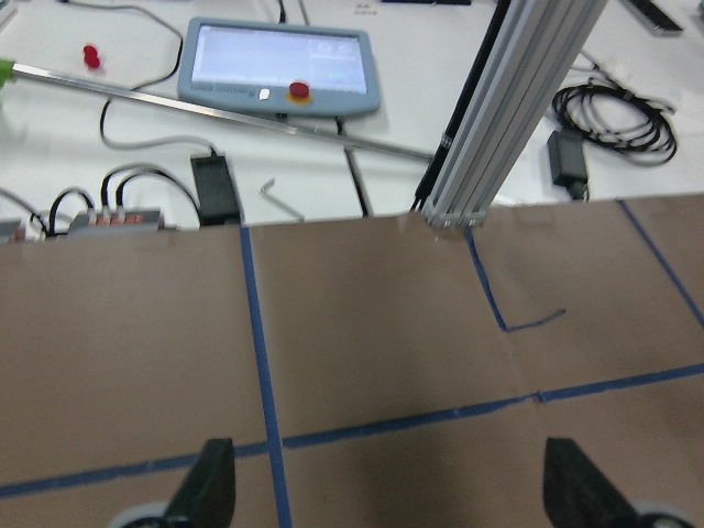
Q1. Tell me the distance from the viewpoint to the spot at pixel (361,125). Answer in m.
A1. 0.781 m

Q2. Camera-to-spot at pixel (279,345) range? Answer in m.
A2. 0.478 m

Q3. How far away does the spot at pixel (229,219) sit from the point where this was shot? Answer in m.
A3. 0.614 m

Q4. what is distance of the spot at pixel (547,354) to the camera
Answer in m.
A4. 0.520 m

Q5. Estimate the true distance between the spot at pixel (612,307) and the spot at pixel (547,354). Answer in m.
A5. 0.111 m

